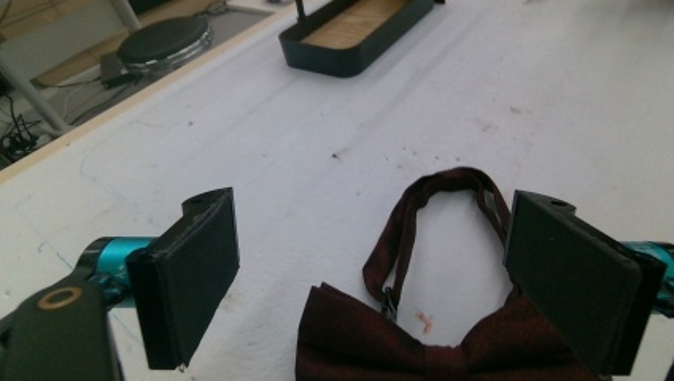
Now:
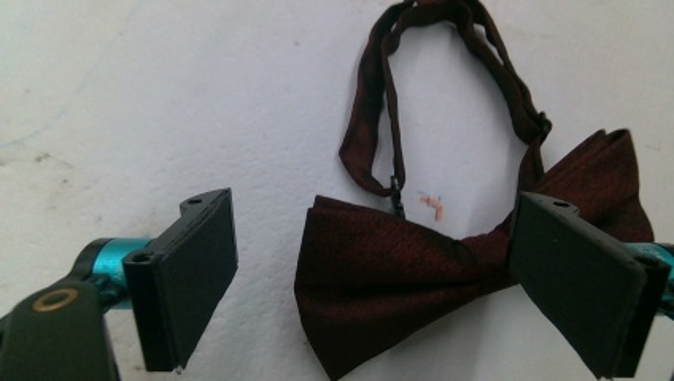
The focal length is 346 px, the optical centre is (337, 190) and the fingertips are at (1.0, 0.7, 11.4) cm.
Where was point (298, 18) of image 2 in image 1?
[364, 178]
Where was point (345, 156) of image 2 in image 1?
[366, 270]
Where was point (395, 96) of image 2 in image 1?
[412, 235]
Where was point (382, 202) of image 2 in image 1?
[377, 304]
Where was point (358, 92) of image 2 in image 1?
[386, 229]
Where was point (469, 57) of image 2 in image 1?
[482, 217]
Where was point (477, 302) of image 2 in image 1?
out of view
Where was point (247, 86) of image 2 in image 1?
[318, 216]
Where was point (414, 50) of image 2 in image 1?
[440, 207]
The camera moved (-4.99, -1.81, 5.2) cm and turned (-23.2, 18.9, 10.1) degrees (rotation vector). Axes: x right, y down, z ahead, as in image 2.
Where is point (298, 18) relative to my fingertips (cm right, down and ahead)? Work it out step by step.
Match in image 1: (364, 178)
Lens distortion: small
With the camera's turn undone = (364, 178) rotated by (23.2, -18.9, -10.1) degrees = (227, 29)
Disparity in x = 227 - 298 = -71 px
Pixels from centre = 227 - 337 = -110 px
Depth = (focal length · move right - pixels from centre · move ahead) / disparity = (346 · (-4.99) - (-110) · 5.2) / (-71) = (-1726.54 - (-572)) / (-71) = -1154.54 / (-71) = 16.3 cm
Right of the camera = (x - centre x) · depth / focal length = (298 - 337) · 16.3 / 346 = -1.8 cm
Down from the camera = (y - centre y) · depth / focal length = (18 - 190) · 16.3 / 346 = -8.1 cm
Offset = (right, down, depth) - fingertips = (-1.8, -8.1, 16.3) - (1.0, 0.7, 11.4) = (-2.8, -8.8, 4.9) cm
Between the fingers? no
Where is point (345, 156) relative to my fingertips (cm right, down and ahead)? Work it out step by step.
Match in image 1: (366, 270)
Lens distortion: small
With the camera's turn undone = (366, 270) rotated by (23.2, -18.9, -10.1) degrees = (251, 132)
Disparity in x = 251 - 345 = -94 px
Pixels from centre = 251 - 337 = -86 px
Depth = (focal length · move right - pixels from centre · move ahead) / disparity = (346 · (-4.99) - (-86) · 5.2) / (-94) = (-1726.54 - (-447.2)) / (-94) = -1279.34 / (-94) = 13.6 cm
Right of the camera = (x - centre x) · depth / focal length = (345 - 337) · 13.6 / 346 = 0.3 cm
Down from the camera = (y - centre y) · depth / focal length = (156 - 190) · 13.6 / 346 = -1.3 cm
Offset = (right, down, depth) - fingertips = (0.3, -1.3, 13.6) - (1.0, 0.7, 11.4) = (-0.7, -2.0, 2.2) cm
Between the fingers? no
